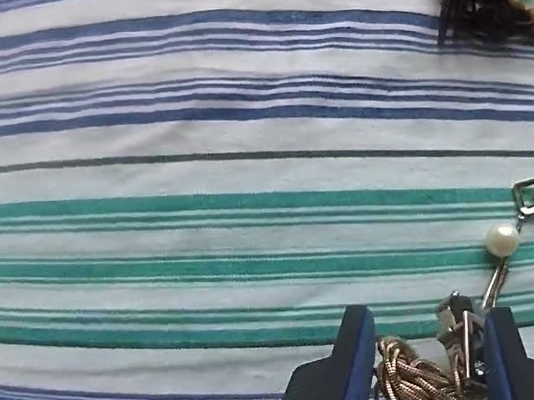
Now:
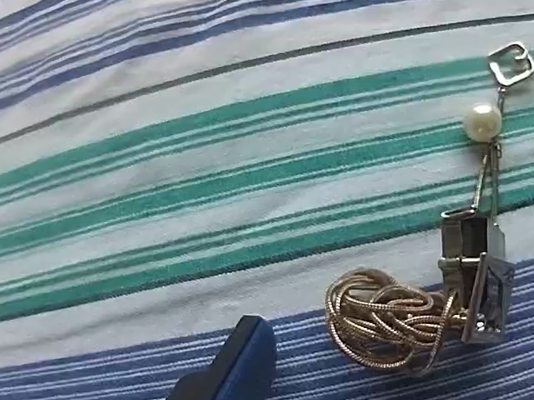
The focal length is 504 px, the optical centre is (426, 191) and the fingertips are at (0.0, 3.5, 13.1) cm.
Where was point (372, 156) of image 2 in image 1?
[401, 266]
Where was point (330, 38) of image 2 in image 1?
[379, 144]
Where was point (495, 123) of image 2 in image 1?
[512, 243]
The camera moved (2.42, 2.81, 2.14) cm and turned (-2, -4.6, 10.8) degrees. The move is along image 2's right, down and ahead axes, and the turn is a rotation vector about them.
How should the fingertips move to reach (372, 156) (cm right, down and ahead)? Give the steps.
Same point in image 1: (401, 266)
Lens distortion: small
With the camera's turn undone = (401, 266) rotated by (2, 4.6, -10.8) degrees = (454, 248)
Disparity in y = 248 − 156 = 92 px
Pixels from centre = 248 − 191 = 57 px
Depth = (focal length × move down − pixels from centre × move ahead) / disparity = (504 × 2.81 − 57 × 2.14) / 92 = (1416.24 − 121.98) / 92 = 1294.26 / 92 = 14.1 cm
Right of the camera = (x − centre x) × depth / focal length = (372 − 426) × 14.1 / 504 = -1.5 cm
Down from the camera = (y − centre y) × depth / focal length = (156 − 191) × 14.1 / 504 = -1.0 cm
From the fingertips = (right, down, depth) − fingertips = (-1.5, -1.0, 14.1) − (0.0, 3.5, 13.1) = (-1.5, -4.5, 1.0) cm
Between the fingers? no
